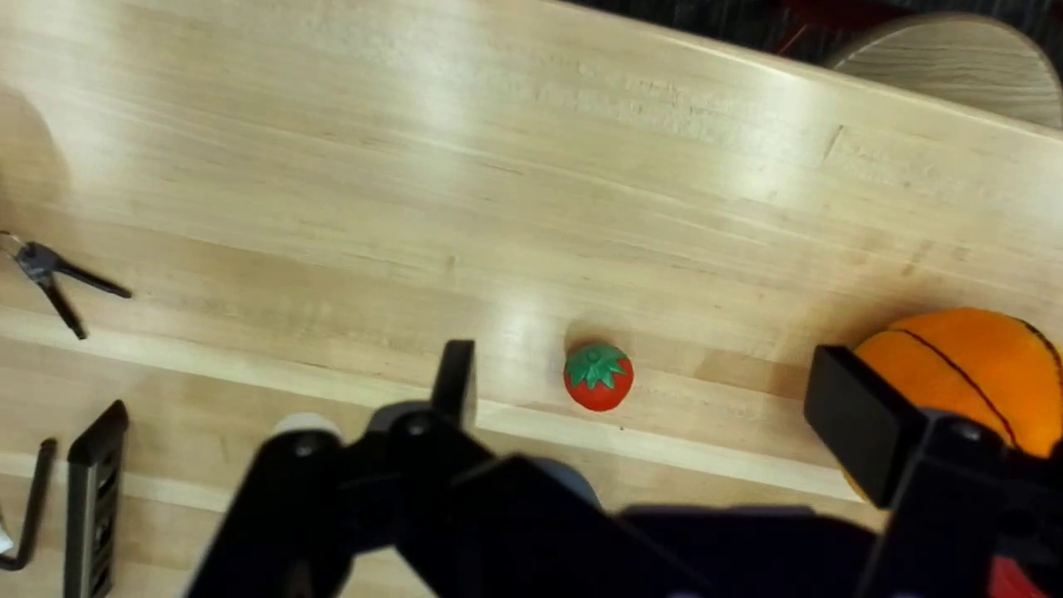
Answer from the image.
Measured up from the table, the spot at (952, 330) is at 4.1 cm.
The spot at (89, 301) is 0.0 cm above the table.
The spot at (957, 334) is 4.6 cm above the table.
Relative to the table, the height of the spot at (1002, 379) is 8.3 cm.
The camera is 36.0 cm above the table.
